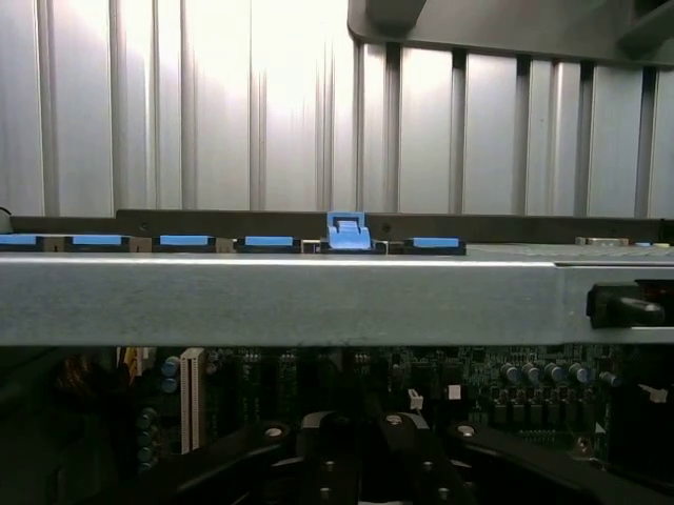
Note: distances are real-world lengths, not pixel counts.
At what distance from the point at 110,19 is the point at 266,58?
3.56 inches

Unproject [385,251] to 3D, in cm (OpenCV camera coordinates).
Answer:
(1.2, -0.1, 9.9)

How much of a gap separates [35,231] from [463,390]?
10.00 inches

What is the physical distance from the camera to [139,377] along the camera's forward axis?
8.97 inches

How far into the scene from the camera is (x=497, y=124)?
0.815ft

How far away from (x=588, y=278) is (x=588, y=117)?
21.9 centimetres

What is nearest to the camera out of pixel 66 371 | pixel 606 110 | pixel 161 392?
pixel 66 371

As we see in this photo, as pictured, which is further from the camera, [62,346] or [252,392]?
[252,392]

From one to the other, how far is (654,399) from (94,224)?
32.7 centimetres

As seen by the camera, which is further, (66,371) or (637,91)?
(637,91)

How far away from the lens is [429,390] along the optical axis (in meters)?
0.224

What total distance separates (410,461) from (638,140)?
26.7 centimetres

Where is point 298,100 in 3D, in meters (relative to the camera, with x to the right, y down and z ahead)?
(-0.022, -0.092, 0.241)

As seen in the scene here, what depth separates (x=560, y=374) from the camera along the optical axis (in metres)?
0.232

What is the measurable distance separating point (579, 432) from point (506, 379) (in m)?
0.058

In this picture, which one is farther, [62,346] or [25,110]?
[25,110]

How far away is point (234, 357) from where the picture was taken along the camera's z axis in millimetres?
229

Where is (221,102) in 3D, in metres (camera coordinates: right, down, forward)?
(-0.066, -0.090, 0.238)

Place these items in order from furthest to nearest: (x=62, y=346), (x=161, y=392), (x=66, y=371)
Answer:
(x=161, y=392) > (x=66, y=371) > (x=62, y=346)

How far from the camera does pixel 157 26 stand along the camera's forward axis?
23.4 centimetres

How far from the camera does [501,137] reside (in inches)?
9.79

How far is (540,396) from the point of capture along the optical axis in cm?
23.9

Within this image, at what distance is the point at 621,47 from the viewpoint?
0.245 m
